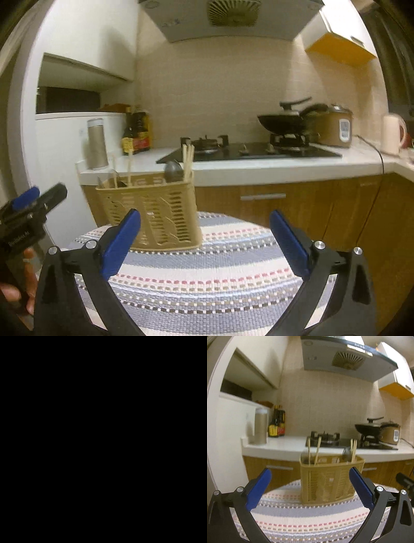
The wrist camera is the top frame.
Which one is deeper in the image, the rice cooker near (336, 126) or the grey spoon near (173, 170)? the rice cooker
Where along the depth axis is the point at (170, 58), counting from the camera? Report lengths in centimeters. 86.4 centimeters
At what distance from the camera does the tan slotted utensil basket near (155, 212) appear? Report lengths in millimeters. 252 millimeters
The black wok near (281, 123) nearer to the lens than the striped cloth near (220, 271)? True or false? false
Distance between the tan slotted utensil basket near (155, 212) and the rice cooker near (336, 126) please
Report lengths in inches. 37.4 inches
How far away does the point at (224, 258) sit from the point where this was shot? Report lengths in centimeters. 25.2 centimeters
